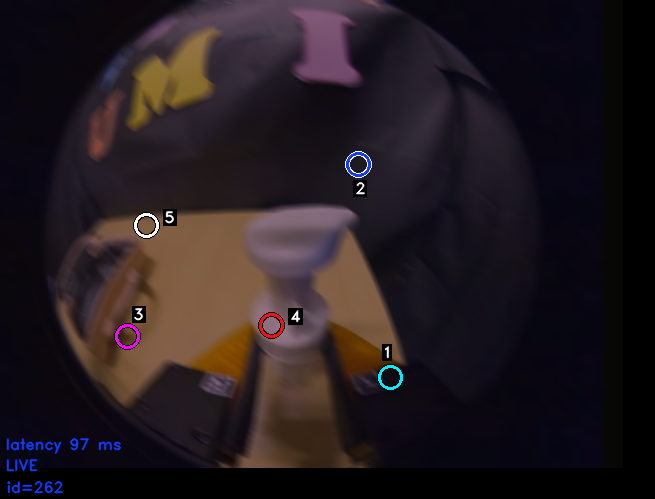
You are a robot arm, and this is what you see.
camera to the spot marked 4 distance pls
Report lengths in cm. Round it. 10
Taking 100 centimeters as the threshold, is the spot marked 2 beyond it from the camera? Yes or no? no
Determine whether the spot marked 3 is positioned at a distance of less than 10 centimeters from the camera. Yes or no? no
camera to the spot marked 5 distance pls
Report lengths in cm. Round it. 52
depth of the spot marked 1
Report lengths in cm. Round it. 7
